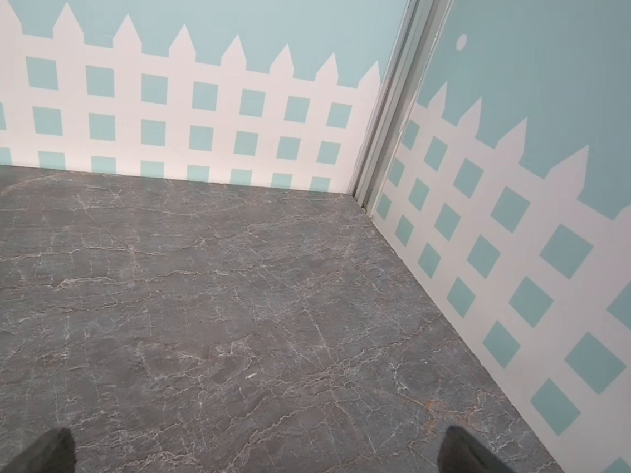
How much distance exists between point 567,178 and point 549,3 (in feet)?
0.46

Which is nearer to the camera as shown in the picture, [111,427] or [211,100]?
[111,427]

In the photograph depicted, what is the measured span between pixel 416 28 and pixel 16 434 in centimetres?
51.7

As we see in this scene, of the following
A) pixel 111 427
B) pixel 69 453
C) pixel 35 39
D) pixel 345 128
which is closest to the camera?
pixel 69 453

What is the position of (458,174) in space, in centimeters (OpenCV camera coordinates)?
(14.7, -6.2, 43.0)

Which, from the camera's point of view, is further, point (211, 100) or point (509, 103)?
point (211, 100)

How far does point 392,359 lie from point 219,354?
135 millimetres

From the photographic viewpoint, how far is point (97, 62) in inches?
15.15

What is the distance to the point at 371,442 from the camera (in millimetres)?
241

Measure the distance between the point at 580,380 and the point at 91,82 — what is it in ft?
1.72

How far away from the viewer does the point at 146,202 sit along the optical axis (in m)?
0.39

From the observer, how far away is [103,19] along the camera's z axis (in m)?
0.37

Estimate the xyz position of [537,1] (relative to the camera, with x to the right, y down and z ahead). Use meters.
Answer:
(0.185, -0.187, 0.357)

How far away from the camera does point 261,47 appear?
1.440ft

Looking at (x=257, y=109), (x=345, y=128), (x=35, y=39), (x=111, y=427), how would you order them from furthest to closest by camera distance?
1. (x=345, y=128)
2. (x=257, y=109)
3. (x=35, y=39)
4. (x=111, y=427)

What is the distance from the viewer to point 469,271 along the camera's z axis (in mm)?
410

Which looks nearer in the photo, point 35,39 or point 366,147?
point 35,39

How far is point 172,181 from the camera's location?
0.44 m

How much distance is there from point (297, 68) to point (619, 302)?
37.1 cm

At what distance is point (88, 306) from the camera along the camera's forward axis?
0.832ft

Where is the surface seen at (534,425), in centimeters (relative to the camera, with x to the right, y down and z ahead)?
(17.6, 14.7, 34.1)

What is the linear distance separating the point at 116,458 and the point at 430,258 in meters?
0.38

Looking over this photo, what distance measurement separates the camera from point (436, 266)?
0.45 m
